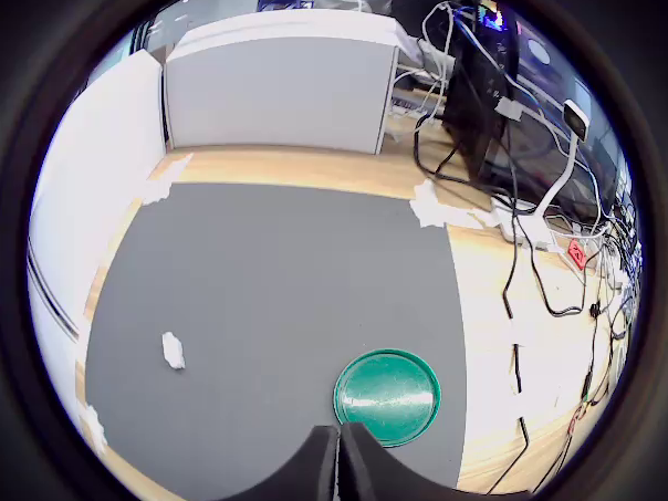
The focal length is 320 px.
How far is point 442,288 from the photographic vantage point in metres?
0.289

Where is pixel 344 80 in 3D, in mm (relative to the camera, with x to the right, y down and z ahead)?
(13, -218, 337)

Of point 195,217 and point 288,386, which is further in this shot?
point 195,217

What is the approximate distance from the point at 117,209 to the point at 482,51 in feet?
1.738

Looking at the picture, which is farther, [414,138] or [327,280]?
[414,138]

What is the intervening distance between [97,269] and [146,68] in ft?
0.956

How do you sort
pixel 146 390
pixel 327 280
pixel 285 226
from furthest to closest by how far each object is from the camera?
pixel 285 226 → pixel 327 280 → pixel 146 390

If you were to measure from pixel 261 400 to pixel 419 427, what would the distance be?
4.97 inches

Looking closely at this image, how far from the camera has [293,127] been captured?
1.330ft

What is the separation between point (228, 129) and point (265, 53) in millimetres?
148

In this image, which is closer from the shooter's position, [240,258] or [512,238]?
[240,258]

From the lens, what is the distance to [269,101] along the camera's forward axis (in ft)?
1.208

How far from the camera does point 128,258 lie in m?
0.280

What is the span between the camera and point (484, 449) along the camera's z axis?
178 millimetres

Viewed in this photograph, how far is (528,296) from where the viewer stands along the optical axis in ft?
0.948

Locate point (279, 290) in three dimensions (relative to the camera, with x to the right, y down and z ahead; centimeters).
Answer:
(-4.8, 3.5, 27.5)

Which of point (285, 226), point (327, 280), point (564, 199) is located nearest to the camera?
point (327, 280)

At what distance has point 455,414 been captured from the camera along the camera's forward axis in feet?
0.677

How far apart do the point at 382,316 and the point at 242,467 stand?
18.6 centimetres

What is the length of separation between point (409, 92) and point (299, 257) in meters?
0.597

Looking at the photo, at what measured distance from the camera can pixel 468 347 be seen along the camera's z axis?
24.8cm

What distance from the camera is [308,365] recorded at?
232 millimetres

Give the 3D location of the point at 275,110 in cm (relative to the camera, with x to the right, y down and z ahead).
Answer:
(-8.0, -19.4, 38.1)
